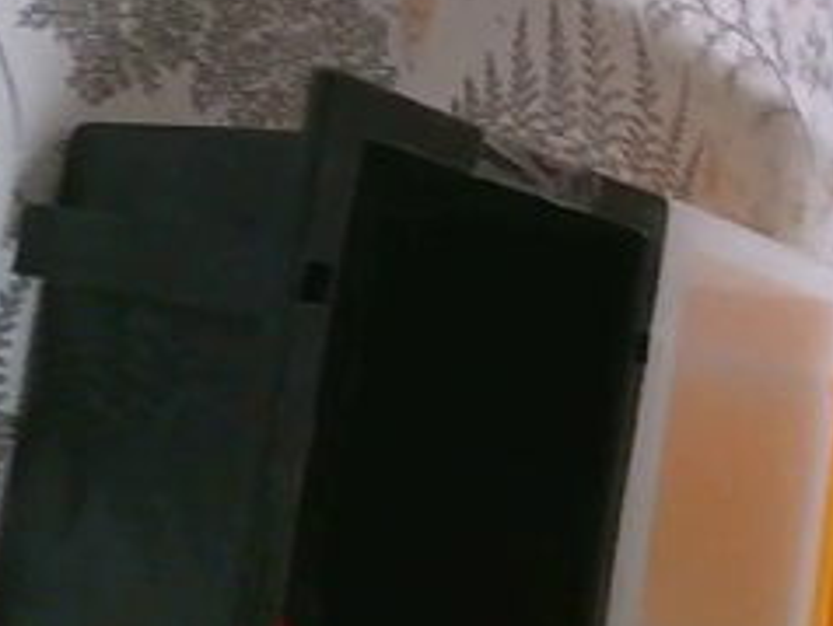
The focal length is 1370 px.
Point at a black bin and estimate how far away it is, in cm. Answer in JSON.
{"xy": [390, 477], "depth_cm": 33.4}
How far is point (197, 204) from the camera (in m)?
0.24
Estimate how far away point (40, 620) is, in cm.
25.6
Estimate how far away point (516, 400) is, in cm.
31.7
